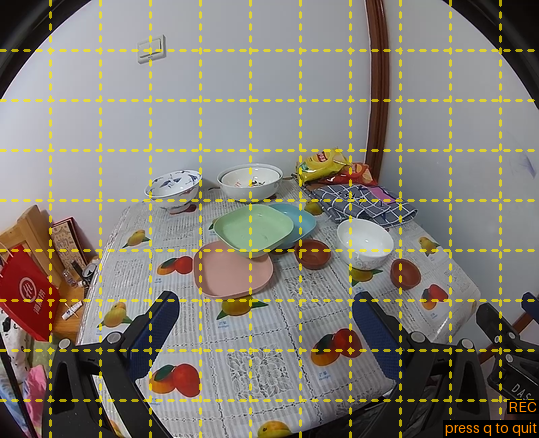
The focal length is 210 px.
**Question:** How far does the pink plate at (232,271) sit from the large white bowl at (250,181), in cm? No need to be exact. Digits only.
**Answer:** 38

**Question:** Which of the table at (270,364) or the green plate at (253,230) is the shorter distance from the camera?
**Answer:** table

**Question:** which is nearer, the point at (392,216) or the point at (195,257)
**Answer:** point at (195,257)

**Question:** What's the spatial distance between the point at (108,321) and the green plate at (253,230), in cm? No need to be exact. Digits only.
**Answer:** 36

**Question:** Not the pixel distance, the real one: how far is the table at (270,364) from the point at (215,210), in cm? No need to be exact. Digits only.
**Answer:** 43

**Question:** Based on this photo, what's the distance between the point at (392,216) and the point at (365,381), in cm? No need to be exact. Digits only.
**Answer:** 44

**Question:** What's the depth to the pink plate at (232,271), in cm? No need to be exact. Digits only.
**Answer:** 39

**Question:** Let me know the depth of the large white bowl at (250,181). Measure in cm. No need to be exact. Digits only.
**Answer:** 67

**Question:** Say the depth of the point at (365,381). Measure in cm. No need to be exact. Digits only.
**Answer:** 22

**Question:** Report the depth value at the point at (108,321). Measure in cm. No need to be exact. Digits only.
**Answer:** 28

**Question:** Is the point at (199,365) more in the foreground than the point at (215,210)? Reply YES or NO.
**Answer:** YES

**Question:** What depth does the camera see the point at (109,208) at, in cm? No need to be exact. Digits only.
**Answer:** 62

